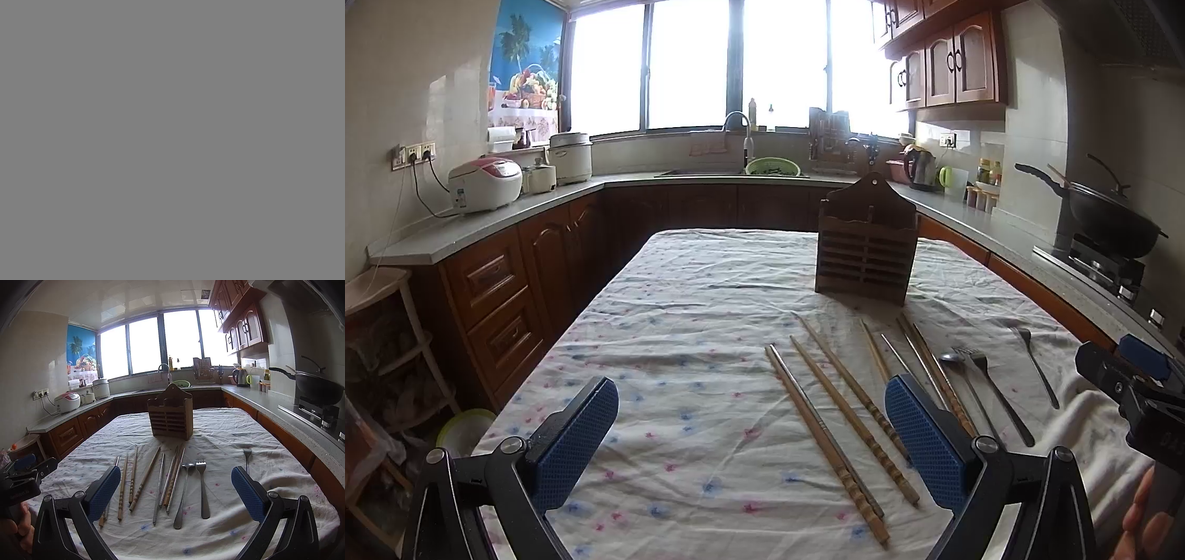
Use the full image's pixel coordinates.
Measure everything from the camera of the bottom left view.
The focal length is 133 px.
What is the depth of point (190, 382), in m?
2.006
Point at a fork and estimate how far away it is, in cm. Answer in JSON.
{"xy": [202, 487], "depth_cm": 24.9}
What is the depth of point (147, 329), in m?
1.939
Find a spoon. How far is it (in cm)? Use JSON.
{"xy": [183, 493], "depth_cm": 24.1}
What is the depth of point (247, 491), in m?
0.077
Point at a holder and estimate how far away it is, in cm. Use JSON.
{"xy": [170, 415], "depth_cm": 44.4}
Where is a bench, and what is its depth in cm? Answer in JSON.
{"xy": [215, 431], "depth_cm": 49.2}
